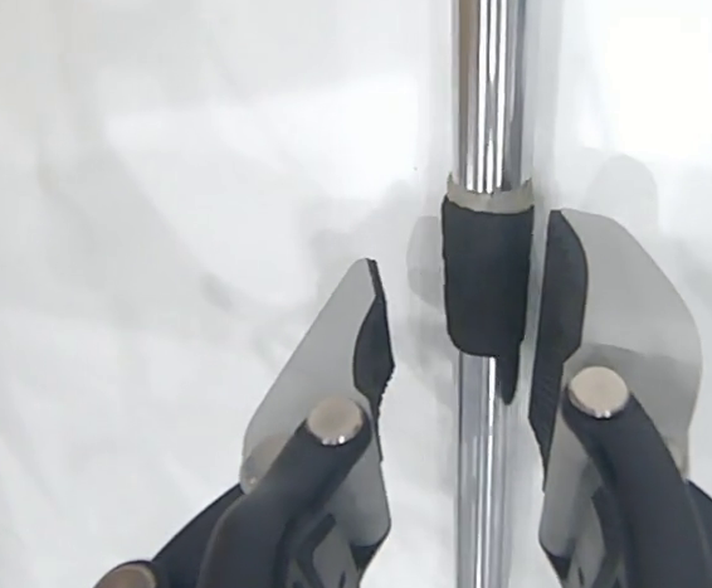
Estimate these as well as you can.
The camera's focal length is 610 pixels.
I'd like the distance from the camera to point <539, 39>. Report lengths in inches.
4.3in
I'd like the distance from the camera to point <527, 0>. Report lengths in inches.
4.1in
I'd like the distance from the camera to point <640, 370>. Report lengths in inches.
3.2in
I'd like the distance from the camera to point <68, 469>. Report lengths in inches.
9.5in
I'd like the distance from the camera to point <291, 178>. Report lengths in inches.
5.8in
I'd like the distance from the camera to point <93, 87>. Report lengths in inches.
6.1in
